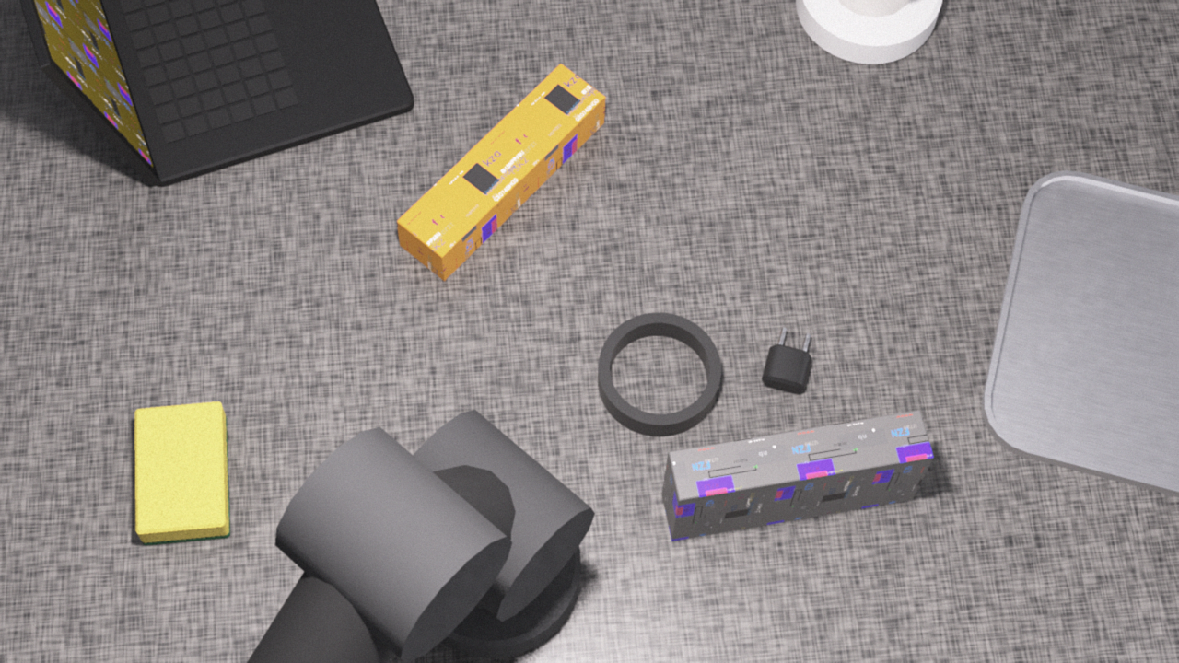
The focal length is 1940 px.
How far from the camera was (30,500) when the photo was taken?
56.78 inches

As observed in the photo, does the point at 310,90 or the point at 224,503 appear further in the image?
the point at 310,90

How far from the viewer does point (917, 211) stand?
1562 mm

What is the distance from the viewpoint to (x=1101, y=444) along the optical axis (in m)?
1.475

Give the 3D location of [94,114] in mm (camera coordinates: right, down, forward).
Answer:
(-366, -161, 1435)

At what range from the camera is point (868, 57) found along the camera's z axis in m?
1.607

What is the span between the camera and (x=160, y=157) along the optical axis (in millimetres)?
1555

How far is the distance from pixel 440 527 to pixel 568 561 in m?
0.273

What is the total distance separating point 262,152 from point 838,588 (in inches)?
22.60

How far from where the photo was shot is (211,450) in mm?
1430

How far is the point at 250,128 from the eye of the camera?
1.568 metres

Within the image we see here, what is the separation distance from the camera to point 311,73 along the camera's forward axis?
1591mm

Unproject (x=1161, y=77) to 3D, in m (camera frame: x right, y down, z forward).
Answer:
(0.479, -0.212, 1.620)

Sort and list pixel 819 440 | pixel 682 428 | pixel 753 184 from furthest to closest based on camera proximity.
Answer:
pixel 753 184 → pixel 682 428 → pixel 819 440

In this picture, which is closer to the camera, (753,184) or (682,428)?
(682,428)

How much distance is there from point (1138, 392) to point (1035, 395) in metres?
0.080

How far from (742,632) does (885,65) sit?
507 mm
